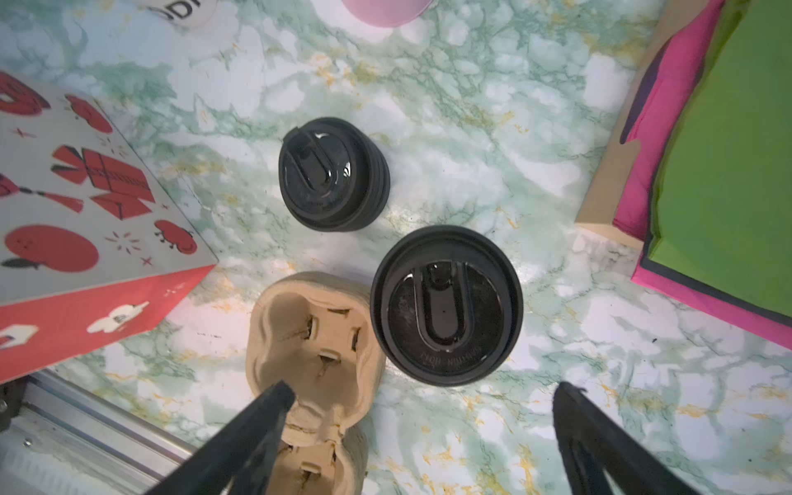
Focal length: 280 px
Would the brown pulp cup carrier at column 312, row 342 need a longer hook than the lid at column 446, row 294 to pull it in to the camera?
Yes.
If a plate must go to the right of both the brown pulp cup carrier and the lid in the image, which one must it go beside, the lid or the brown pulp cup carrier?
The lid.
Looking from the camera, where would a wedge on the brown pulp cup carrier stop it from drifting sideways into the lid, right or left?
Right.
